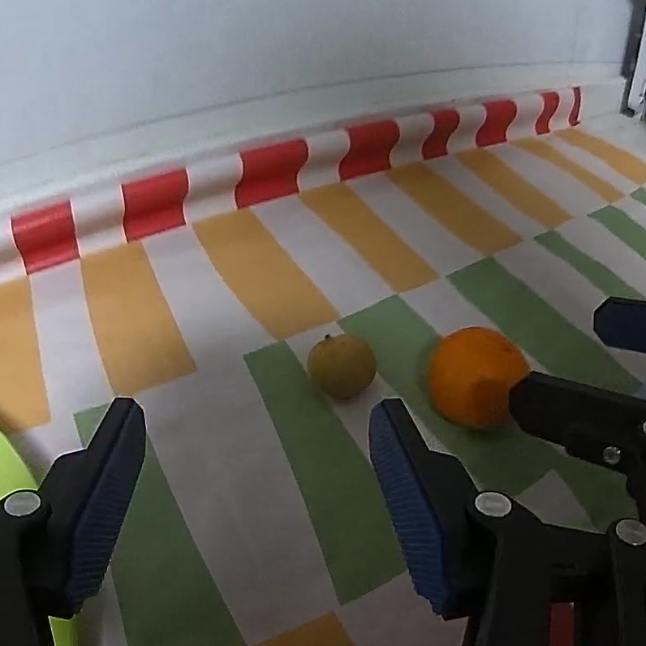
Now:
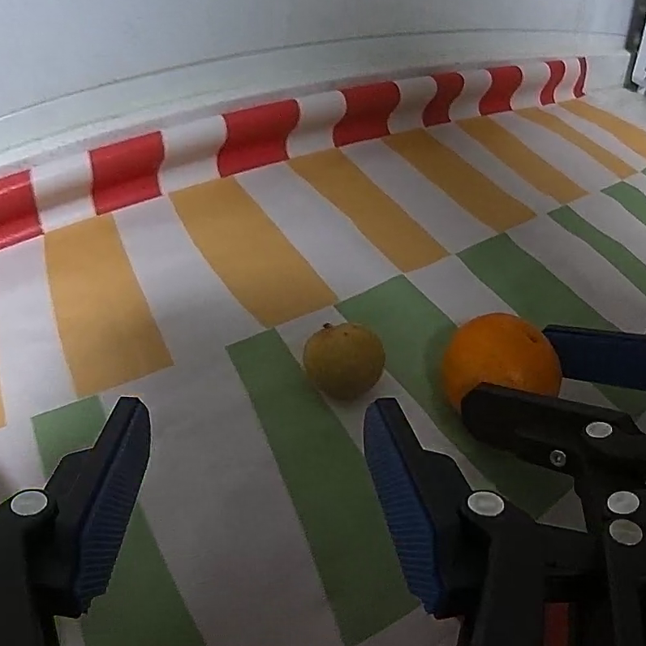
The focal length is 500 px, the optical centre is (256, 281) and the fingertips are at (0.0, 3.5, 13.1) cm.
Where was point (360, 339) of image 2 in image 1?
[355, 347]
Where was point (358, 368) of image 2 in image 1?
[353, 372]
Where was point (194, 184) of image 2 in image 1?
[214, 215]
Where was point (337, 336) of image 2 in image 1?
[335, 345]
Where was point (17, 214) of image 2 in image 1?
[56, 240]
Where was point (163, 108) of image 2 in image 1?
[187, 147]
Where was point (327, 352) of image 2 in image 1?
[327, 359]
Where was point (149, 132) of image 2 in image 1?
[175, 169]
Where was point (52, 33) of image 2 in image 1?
[87, 80]
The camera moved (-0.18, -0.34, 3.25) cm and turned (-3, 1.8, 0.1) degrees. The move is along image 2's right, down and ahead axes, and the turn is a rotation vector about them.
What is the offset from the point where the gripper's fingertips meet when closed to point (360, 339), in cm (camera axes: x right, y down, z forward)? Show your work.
Match in image 1: (355, 347)
Lens distortion: small
With the camera's turn undone = (355, 347) rotated by (3, -1.8, -0.1) degrees = (338, 320)
Parallax in x = 338 - 360 = -22 px
Pixels from centre = 338 - 256 = 82 px
Depth = (focal length * move right - pixels from centre * move ahead) / parallax = (500 * (-0.18) - 82 * 3.25) / (-22) = (-90 - 266.5) / (-22) = -356.5 / (-22) = 16.2 cm
Right of the camera = (x - centre x) * depth / focal length = (360 - 256) * 16.2 / 500 = 3.4 cm
Down from the camera = (y - centre y) * depth / focal length = (339 - 281) * 16.2 / 500 = 1.9 cm
From the fingertips = (right, down, depth) - fingertips = (3.4, 1.9, 16.2) - (0.0, 3.5, 13.1) = (3.4, -1.6, 3.1) cm
Is that point where the fingertips would close? no
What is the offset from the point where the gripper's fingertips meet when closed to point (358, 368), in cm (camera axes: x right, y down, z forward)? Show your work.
Match in image 1: (353, 372)
Lens distortion: small
With the camera's turn undone = (353, 372) rotated by (3, -1.8, -0.1) degrees = (336, 345)
Parallax in y = 345 - 368 = -23 px
Pixels from centre = 345 - 281 = 64 px
Depth = (focal length * move down - pixels from centre * move ahead) / parallax = (500 * (-0.34) - 64 * 3.25) / (-23) = (-170 - 208) / (-23) = -378 / (-23) = 16.4 cm
Right of the camera = (x - centre x) * depth / focal length = (358 - 256) * 16.4 / 500 = 3.3 cm
Down from the camera = (y - centre y) * depth / focal length = (368 - 281) * 16.4 / 500 = 2.9 cm
From the fingertips = (right, down, depth) - fingertips = (3.3, 2.9, 16.4) - (0.0, 3.5, 13.1) = (3.3, -0.6, 3.3) cm
Is that point where the fingertips would close? no
